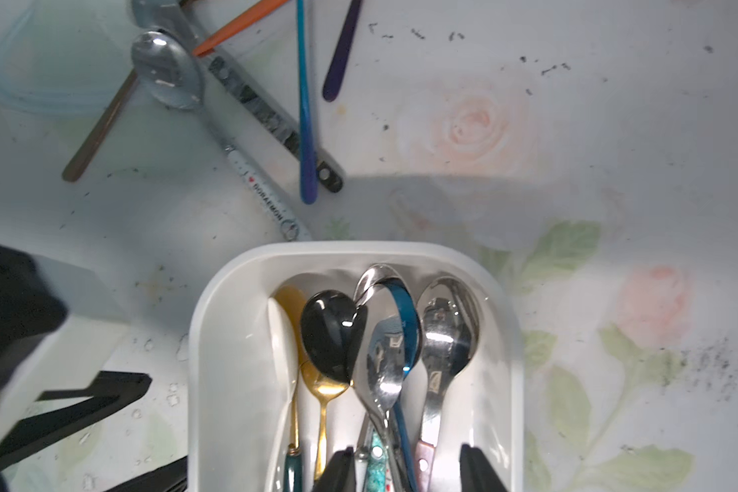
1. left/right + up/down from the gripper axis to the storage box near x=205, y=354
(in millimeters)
93 millimetres left, 22 millimetres down
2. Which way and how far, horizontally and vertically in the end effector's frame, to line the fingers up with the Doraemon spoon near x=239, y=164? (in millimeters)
111 millimetres left, 42 millimetres up
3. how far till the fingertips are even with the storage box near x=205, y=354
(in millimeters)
65 millimetres
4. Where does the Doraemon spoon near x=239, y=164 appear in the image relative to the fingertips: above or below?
above
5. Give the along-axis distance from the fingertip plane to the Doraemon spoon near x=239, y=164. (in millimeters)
178 millimetres
